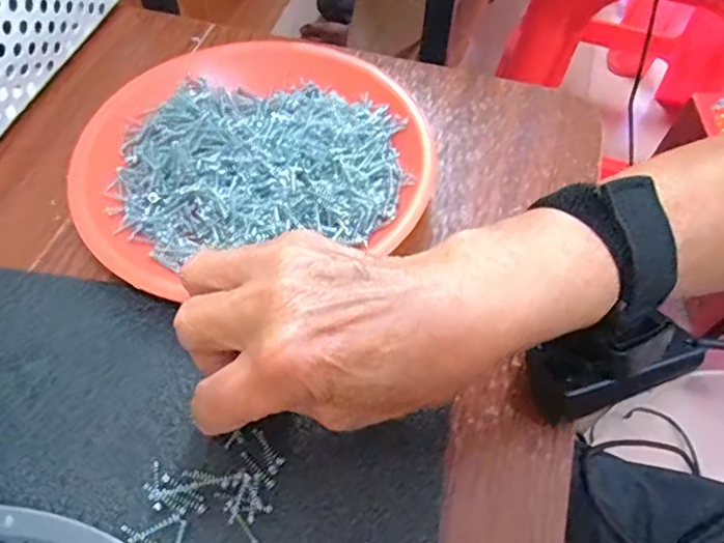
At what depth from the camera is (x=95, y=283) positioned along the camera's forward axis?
0.977ft

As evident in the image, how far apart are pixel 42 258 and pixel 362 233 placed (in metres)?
0.174

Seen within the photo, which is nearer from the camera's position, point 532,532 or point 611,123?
point 532,532

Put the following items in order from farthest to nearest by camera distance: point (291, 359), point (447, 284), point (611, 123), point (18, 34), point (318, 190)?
point (611, 123), point (18, 34), point (318, 190), point (447, 284), point (291, 359)

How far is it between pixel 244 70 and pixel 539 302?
259mm

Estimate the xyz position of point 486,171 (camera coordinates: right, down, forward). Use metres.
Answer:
(0.080, -0.064, 0.372)

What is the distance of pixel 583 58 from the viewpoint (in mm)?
1111

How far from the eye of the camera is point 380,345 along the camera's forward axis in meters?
0.194

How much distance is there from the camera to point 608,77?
45.49 inches

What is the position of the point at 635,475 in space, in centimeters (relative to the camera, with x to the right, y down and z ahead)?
(18.7, 13.9, 39.6)

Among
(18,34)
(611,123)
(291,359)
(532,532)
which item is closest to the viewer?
(291,359)

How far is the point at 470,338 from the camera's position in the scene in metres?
0.201

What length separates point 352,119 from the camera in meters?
0.333

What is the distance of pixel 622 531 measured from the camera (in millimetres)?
363

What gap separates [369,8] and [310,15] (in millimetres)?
594

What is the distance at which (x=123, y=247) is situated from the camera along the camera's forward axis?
0.295 meters

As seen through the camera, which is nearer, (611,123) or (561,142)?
(561,142)

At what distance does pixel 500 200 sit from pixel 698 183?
0.133m

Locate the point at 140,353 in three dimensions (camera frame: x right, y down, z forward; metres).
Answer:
(-0.105, 0.039, 0.275)

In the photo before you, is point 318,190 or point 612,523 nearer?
point 318,190

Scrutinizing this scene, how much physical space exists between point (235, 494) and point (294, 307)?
9.6 cm

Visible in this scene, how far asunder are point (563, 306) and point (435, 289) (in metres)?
0.048

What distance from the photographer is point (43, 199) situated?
13.36 inches
